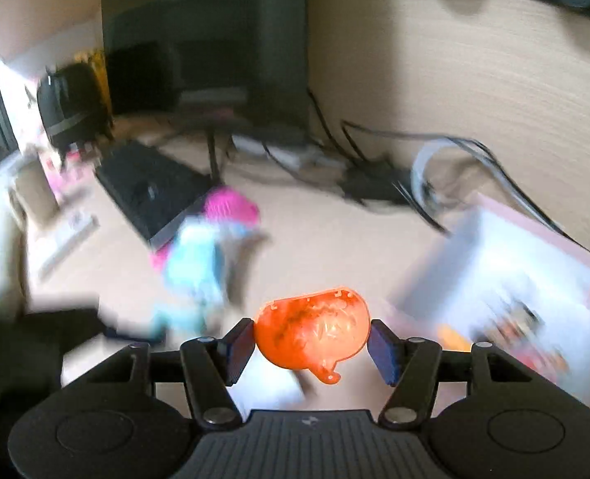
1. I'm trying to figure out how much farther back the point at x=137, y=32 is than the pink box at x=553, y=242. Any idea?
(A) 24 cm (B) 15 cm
A
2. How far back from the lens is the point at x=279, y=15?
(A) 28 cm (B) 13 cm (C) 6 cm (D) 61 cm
A
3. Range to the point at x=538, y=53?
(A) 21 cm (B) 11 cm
A
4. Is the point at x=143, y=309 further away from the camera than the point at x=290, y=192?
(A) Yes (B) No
B
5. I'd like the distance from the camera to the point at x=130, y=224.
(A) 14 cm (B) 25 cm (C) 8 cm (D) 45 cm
D
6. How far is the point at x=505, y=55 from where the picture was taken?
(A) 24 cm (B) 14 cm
A
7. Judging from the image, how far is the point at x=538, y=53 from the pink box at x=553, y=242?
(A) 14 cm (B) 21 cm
B
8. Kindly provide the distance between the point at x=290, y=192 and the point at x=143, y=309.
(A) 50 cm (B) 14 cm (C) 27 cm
C
